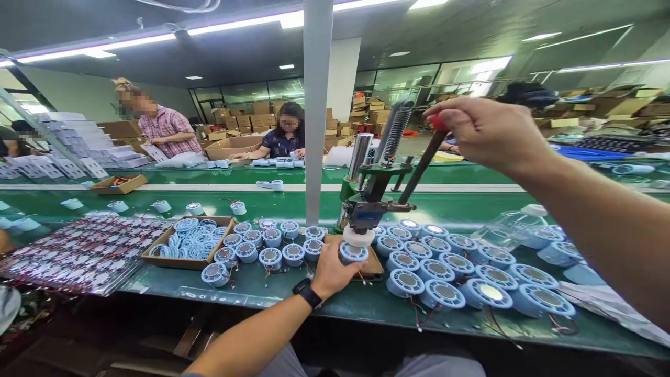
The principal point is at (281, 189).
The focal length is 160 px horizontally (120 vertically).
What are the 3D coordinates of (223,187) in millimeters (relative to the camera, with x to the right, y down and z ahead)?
(-326, -18, 931)

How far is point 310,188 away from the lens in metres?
0.418

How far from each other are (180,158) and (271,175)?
833 mm

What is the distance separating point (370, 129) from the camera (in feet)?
16.228

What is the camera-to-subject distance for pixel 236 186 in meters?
0.920

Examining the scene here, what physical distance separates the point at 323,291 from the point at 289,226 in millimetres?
242

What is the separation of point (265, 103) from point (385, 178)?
564.2cm

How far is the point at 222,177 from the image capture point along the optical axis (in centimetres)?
140.4

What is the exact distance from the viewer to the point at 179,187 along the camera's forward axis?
3.291ft

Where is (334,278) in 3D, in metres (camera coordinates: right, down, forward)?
(0.105, 0.231, 0.323)

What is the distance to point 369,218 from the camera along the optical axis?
1.030ft

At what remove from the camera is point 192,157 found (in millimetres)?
1418

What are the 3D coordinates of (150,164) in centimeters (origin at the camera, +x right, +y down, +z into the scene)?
(-130.5, -33.1, 165.0)

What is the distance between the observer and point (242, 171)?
4.320ft

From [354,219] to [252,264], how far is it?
33.2cm

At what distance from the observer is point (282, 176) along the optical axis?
1.173m

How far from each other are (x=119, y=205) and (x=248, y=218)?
641 millimetres
